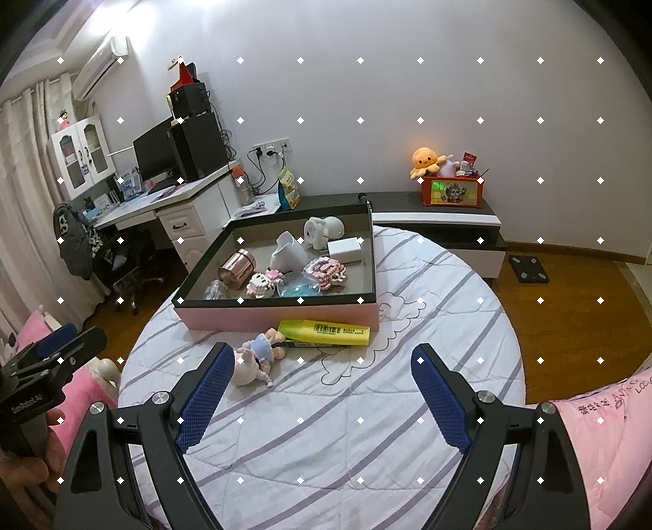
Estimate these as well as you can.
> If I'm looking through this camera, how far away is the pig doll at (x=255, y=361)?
24.9 centimeters
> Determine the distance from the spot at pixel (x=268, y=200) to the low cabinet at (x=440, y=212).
98.2 centimeters
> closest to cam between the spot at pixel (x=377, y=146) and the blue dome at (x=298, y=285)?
the blue dome at (x=298, y=285)
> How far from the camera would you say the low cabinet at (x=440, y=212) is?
107.9 centimeters
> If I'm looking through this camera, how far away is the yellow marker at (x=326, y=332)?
26.4 centimeters
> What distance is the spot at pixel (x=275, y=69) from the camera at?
100.9 centimeters
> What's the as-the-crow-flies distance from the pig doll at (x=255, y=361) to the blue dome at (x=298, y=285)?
12.3 centimeters
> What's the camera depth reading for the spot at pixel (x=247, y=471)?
17.5 centimeters
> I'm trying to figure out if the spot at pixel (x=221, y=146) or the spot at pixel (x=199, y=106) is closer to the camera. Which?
the spot at pixel (x=199, y=106)
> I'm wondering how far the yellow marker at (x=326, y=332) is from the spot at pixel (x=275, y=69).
145.0 centimeters
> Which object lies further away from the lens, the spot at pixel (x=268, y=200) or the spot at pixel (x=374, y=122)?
the spot at pixel (x=268, y=200)
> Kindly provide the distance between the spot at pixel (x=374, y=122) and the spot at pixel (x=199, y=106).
98.5 centimeters
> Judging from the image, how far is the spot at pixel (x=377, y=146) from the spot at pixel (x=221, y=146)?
91.7 centimeters
